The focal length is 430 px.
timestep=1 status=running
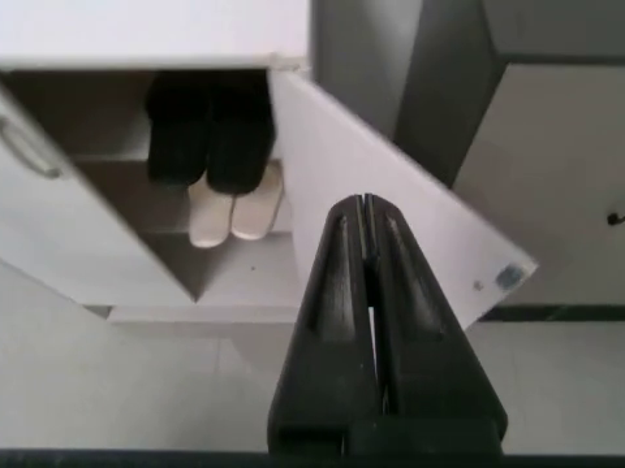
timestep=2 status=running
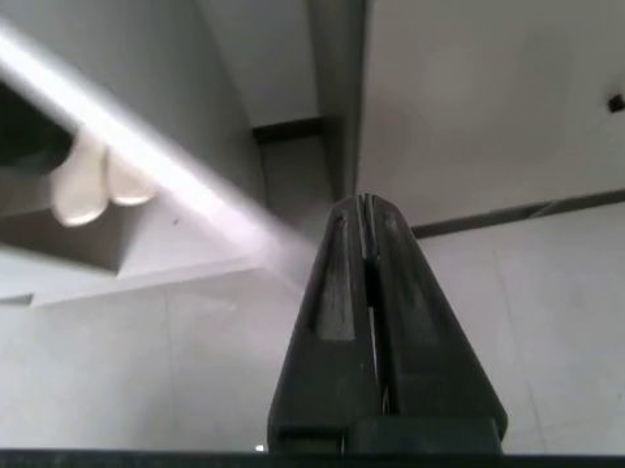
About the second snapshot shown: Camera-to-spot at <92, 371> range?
The camera sees the spot at <92, 371> at a depth of 38.7 inches.
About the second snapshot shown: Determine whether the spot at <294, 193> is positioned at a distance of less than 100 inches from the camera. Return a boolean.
true
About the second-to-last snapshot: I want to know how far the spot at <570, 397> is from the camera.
The z-distance from the camera to the spot at <570, 397> is 41.1 inches.
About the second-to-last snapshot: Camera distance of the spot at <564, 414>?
The spot at <564, 414> has a depth from the camera of 40.6 inches.
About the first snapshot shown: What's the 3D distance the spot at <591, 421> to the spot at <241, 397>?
The actual distance between the spot at <591, 421> and the spot at <241, 397> is close to 34.4 inches.
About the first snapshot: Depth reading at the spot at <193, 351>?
The distance from the camera to the spot at <193, 351> comes out to 43.8 inches.
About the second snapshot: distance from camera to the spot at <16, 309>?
The z-distance from the camera to the spot at <16, 309> is 40.2 inches.
